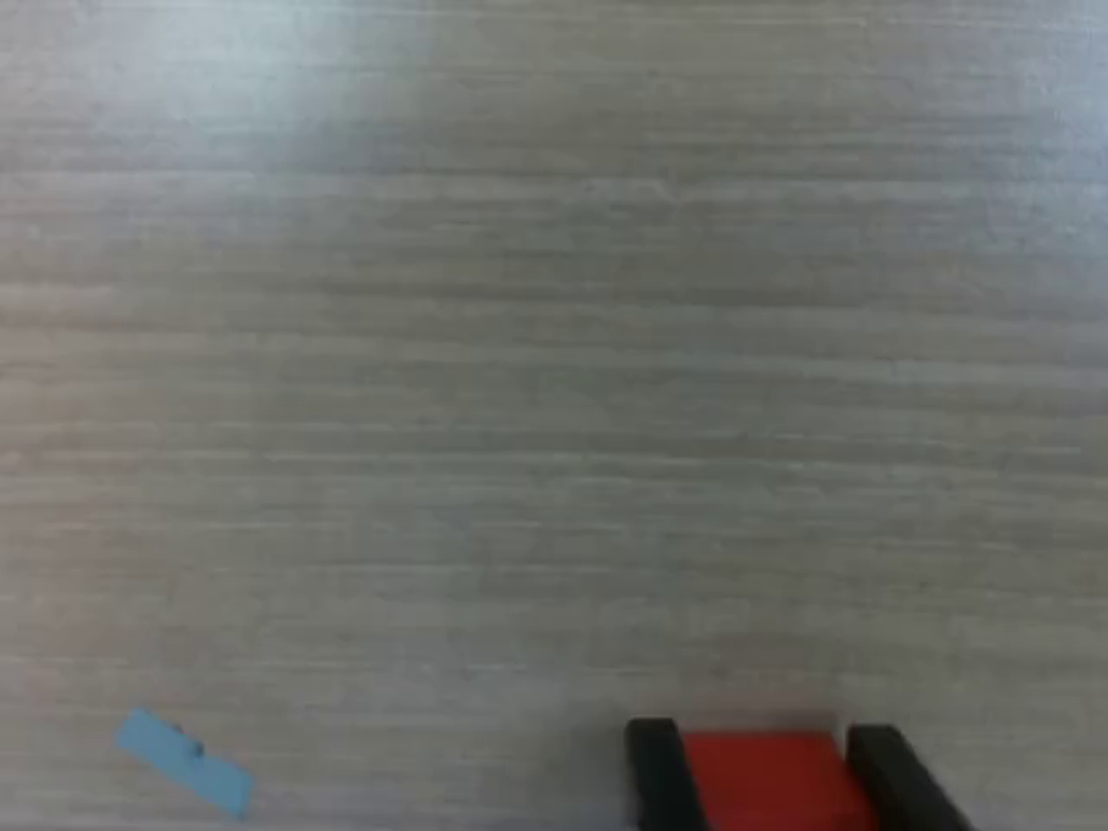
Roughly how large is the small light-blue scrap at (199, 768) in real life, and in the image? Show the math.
True span ≈ 2.3 cm
Edge pixels: (125, 723), (248, 799)
Span in the image = √((248 − 125)² + (799 − 723)²) = 145 px
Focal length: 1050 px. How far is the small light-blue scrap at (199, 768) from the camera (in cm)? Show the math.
Depth = focal length × true span ÷ span in the image = 1050 × 2.3 ÷ 145 = 16.7 cm
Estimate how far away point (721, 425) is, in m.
0.162
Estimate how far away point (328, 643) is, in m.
0.169
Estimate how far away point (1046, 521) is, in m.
0.163
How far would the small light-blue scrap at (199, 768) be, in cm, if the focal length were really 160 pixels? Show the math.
Depth = focal length × true span ÷ span in the image = 160 × 2.3 ÷ 145 = 2.5 cm
